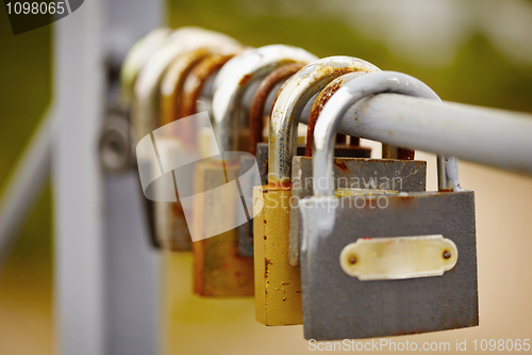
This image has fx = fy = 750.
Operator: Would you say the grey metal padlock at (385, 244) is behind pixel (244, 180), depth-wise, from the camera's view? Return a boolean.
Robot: false
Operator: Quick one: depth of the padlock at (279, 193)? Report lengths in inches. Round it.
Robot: 11in
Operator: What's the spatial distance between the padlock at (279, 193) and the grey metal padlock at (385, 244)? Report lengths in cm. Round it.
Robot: 5cm
